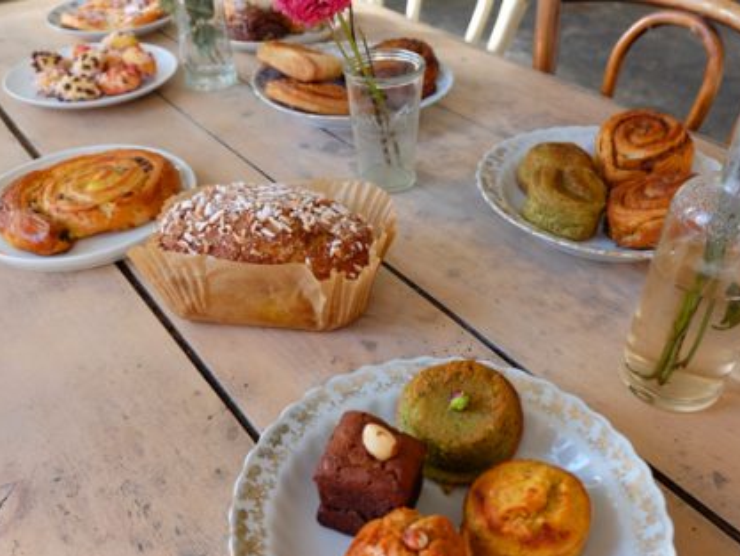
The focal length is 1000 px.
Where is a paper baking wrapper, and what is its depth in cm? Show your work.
Location: (270, 283)
Opposite edges: (160, 297), (394, 237)
Apparent size = √((394 − 160)² + (297 − 237)²) = 242 px
Actual size ≈ 17.5 cm
Distance from the camera = focal length × actual size / apparent size = 1000 × 17.5 / 242 = 72.3 cm
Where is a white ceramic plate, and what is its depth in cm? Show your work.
Location: (515, 198)
Opposite edges: (478, 166), (653, 251)
Apparent size = √((653 − 478)² + (251 − 166)²) = 195 px
Actual size ≈ 16.4 cm
Distance from the camera = focal length × actual size / apparent size = 1000 × 16.4 / 195 = 84.1 cm
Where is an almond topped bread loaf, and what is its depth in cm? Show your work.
Location: (268, 228)
Opposite edges: (160, 217), (371, 240)
Apparent size = √((371 − 160)² + (240 − 217)²) = 212 px
Actual size ≈ 15.2 cm
Distance from the camera = focal length × actual size / apparent size = 1000 × 15.2 / 212 = 71.7 cm
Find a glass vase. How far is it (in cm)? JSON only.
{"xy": [714, 262], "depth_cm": 60.4}
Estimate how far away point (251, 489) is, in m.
0.577
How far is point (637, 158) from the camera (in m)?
0.794
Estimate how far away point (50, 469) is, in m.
0.640
